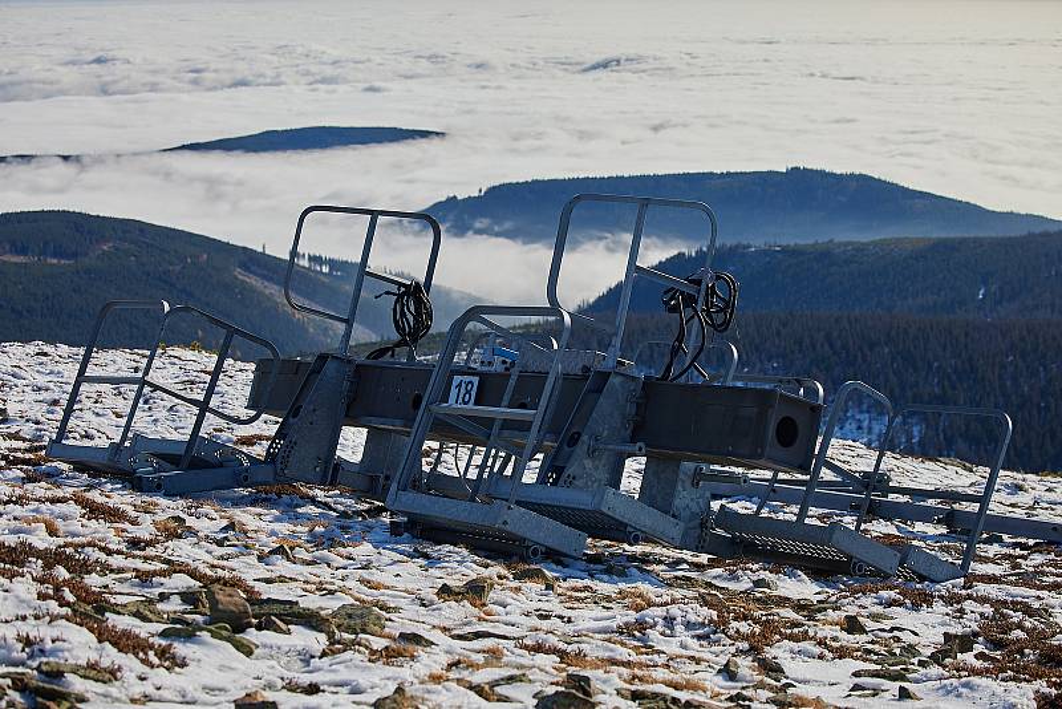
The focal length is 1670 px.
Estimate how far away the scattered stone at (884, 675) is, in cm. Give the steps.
Edge pixels: (852, 672), (909, 678)
Real size ≈ 38.1 cm
Apparent size = sqrt((909 - 852)^2 + (678 - 672)^2) = 57 px
Depth = focal length * real size / apparent size = 1670 * 38.1 / 57 = 1116.3 cm
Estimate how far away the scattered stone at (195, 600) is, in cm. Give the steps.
Edge pixels: (180, 600), (208, 600)
Real size ≈ 18.7 cm
Apparent size = 208 - 180 = 28 px
Depth = focal length * real size / apparent size = 1670 * 18.7 / 28 = 1115.3 cm
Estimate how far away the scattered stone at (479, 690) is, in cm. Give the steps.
Edge pixels: (463, 678), (504, 702)
Real size ≈ 27.1 cm
Apparent size = sqrt((504 - 463)^2 + (702 - 678)^2) = 48 px
Depth = focal length * real size / apparent size = 1670 * 27.1 / 48 = 942.9 cm
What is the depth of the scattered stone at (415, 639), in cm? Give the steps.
Edge pixels: (397, 636), (435, 644)
Real size ≈ 25.2 cm
Apparent size = sqrt((435 - 397)^2 + (644 - 636)^2) = 39 px
Depth = focal length * real size / apparent size = 1670 * 25.2 / 39 = 1079.1 cm
